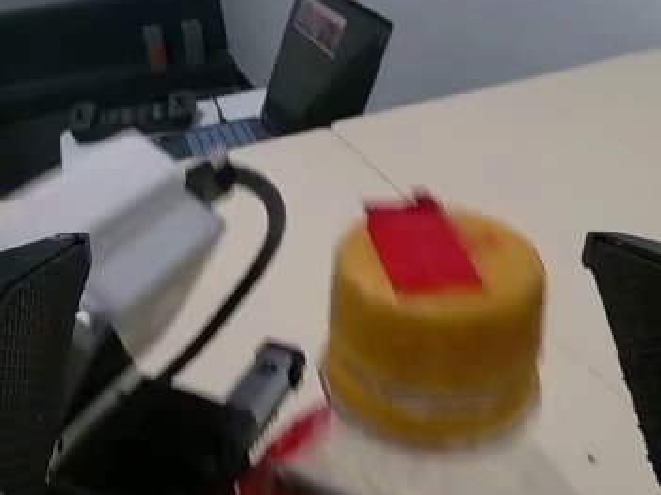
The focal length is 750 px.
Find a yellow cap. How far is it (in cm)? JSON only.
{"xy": [432, 364], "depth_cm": 9.0}
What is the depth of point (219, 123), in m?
1.093
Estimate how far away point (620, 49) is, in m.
0.854
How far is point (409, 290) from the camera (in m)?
0.090
